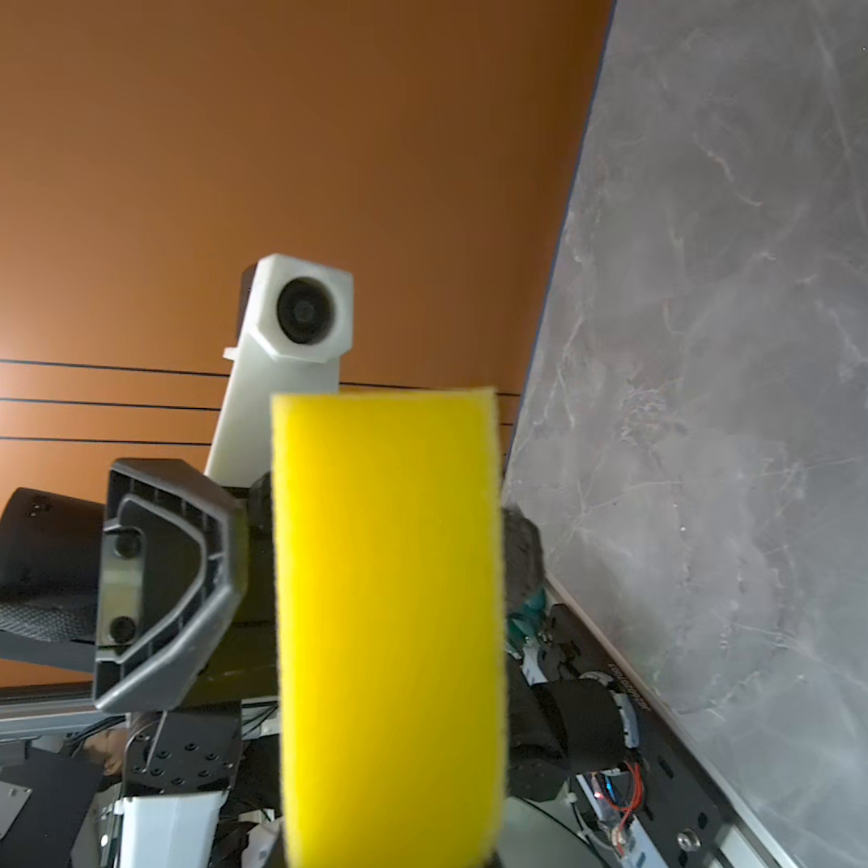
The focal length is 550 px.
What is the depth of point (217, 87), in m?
0.461
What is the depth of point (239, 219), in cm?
50.6
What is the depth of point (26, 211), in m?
0.464
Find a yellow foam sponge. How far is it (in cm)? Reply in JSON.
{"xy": [386, 463], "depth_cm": 6.7}
